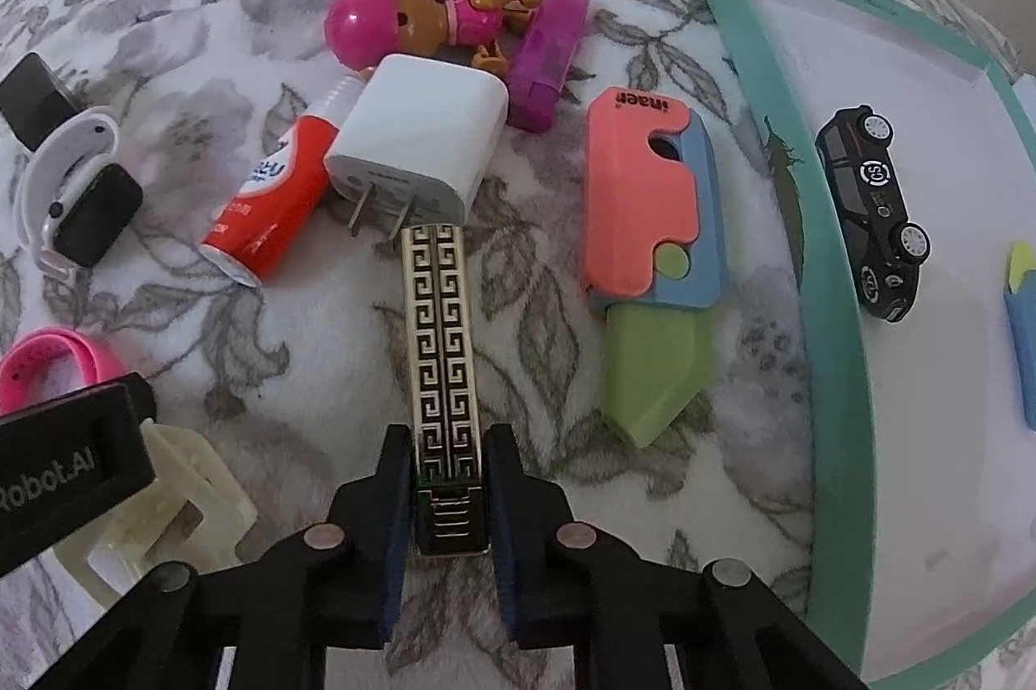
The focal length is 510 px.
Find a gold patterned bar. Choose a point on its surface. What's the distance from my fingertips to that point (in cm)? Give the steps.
Where the fingertips would meet: at (446, 446), depth ~ 12.9 cm
Gold patterned bar: at (444, 408), depth ~ 11.1 cm
Ahead = object depth - fingertip depth = 11.1 - 12.9 = -1.8 cm
Right of the fingertips ~ -0.1 cm
Down from the fingertips ~ -1.4 cm
Straight-line distance = sqrt(ahead**2 + right**2 + down**2) = sqrt((-1.8)**2 + (-0.1)**2 + (-1.4)**2) = 2.3 cm
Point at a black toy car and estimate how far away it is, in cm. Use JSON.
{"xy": [857, 204], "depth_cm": 11.4}
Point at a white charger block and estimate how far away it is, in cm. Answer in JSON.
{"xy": [426, 121], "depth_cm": 13.2}
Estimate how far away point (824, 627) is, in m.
0.086
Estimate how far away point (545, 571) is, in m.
0.072
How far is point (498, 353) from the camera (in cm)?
13.5
